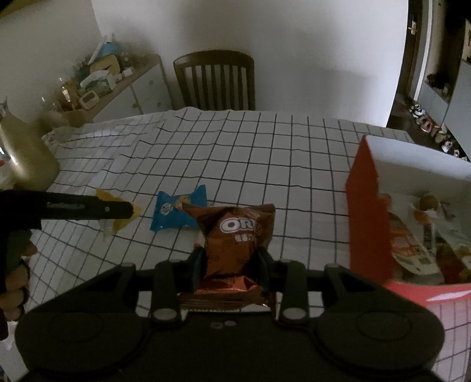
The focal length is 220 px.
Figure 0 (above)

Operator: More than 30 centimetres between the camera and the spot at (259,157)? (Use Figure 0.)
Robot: yes
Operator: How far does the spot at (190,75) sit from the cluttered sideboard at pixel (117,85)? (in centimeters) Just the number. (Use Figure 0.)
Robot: 40.5
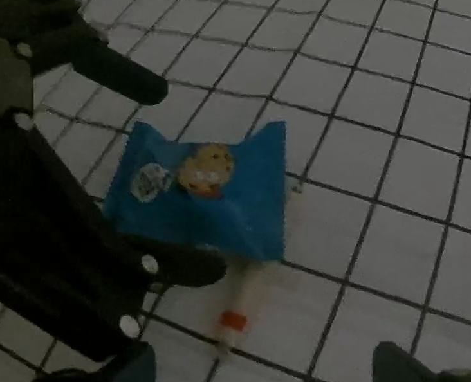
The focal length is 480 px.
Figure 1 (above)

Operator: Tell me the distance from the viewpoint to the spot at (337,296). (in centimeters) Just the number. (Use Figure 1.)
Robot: 20.4
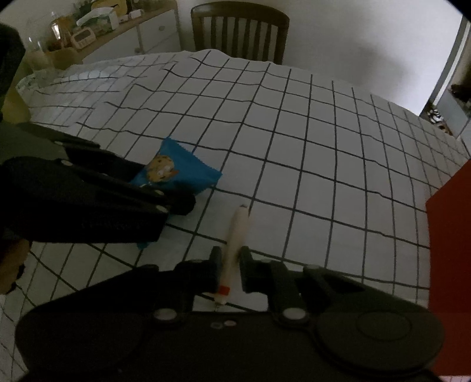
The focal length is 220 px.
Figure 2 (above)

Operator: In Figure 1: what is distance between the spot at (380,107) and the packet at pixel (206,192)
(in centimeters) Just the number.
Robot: 12.4
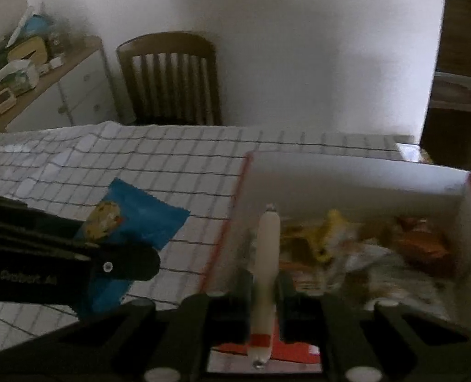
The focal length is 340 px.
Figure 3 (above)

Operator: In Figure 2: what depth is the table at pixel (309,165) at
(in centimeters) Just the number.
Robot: 21.7
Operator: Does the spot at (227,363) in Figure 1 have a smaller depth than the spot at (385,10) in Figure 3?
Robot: yes
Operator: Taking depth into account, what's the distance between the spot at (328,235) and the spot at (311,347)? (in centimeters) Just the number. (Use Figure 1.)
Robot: 5.5
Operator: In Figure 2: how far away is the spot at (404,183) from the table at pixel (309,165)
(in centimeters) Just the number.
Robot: 13.3
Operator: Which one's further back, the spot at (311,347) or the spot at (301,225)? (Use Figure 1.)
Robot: spot at (301,225)
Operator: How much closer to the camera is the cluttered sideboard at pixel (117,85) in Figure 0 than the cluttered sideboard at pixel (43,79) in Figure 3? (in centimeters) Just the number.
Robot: 22.9
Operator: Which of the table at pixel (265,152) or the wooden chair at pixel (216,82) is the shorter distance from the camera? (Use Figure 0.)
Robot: table
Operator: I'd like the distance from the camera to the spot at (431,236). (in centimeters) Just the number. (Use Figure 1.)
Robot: 21.4
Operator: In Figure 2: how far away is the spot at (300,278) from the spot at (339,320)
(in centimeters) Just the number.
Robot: 3.4
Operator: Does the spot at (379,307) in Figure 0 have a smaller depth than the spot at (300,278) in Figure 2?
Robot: yes
